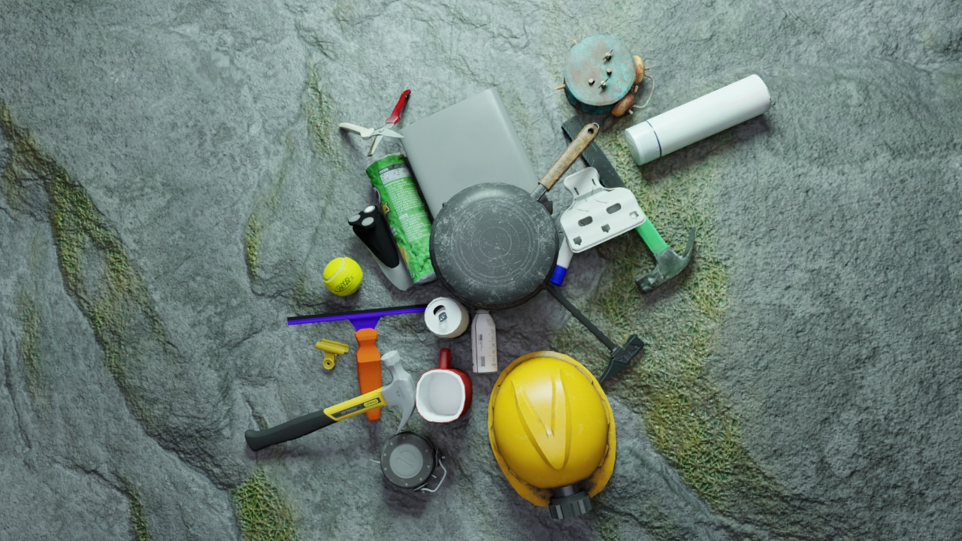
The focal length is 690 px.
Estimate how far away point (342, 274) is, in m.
1.14
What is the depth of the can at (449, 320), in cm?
111.4
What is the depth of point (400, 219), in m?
1.13
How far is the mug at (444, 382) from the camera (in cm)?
111.8
